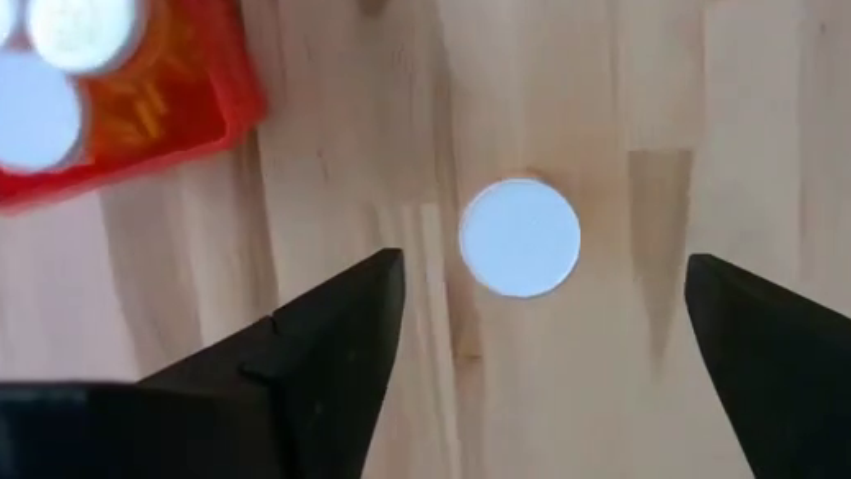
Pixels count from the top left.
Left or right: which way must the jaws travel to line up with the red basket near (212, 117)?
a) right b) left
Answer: b
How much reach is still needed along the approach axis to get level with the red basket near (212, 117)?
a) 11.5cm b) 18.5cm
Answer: a
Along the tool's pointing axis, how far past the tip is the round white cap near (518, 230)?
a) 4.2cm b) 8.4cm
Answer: b
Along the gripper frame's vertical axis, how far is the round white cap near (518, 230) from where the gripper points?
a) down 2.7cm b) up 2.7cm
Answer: a
